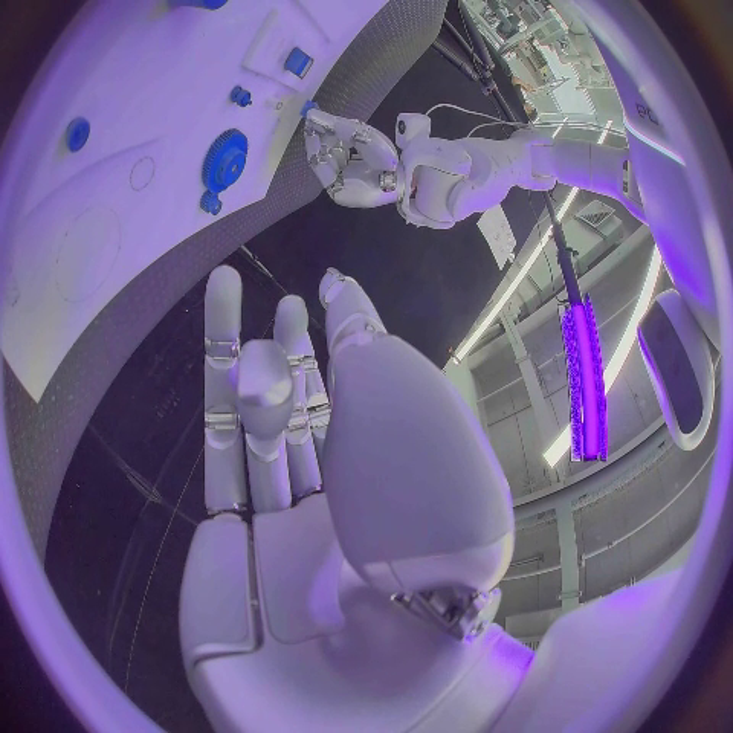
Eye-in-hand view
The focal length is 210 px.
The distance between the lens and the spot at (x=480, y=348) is 10.0 feet.
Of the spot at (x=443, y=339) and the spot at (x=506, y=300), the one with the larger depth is the spot at (x=506, y=300).
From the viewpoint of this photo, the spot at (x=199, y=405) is 2.0 feet away.
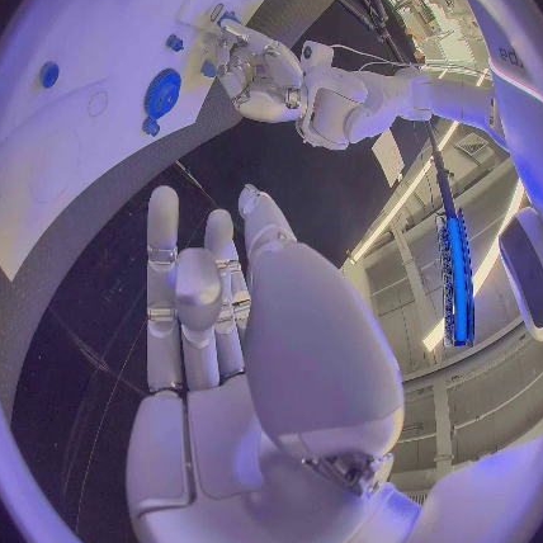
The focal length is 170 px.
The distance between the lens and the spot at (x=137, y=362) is 1.8 feet.
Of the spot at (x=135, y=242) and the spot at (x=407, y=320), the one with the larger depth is the spot at (x=407, y=320).
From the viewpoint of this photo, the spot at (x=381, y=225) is 7.1 feet away.
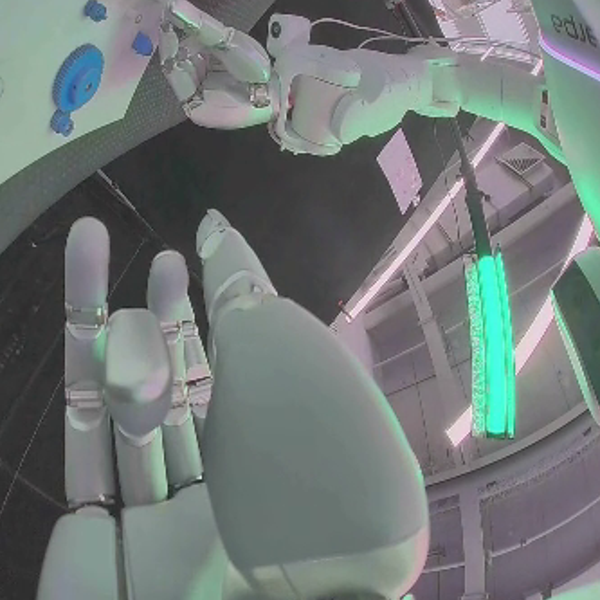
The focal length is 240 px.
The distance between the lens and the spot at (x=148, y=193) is 3.0 feet.
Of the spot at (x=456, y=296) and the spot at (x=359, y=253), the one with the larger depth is the spot at (x=456, y=296).
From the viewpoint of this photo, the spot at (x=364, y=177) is 3.9 feet away.
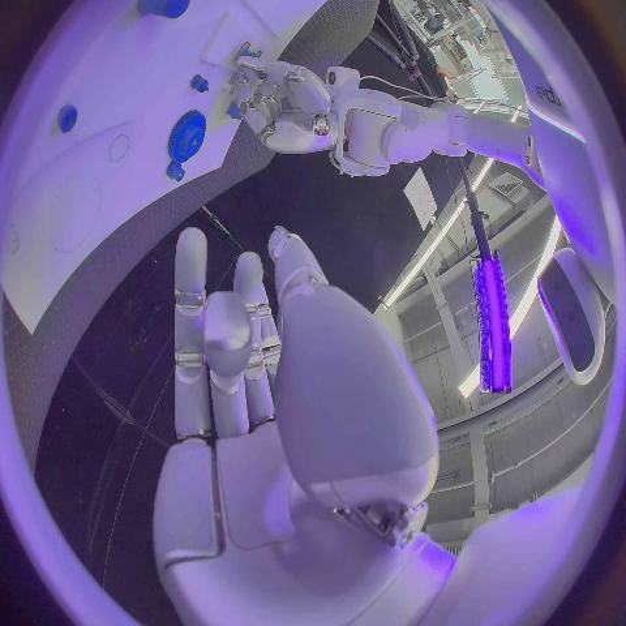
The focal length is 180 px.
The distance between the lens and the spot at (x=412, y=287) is 9.9 feet.
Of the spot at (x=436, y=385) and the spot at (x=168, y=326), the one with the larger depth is the spot at (x=436, y=385).
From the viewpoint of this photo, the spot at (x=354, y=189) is 3.2 feet away.
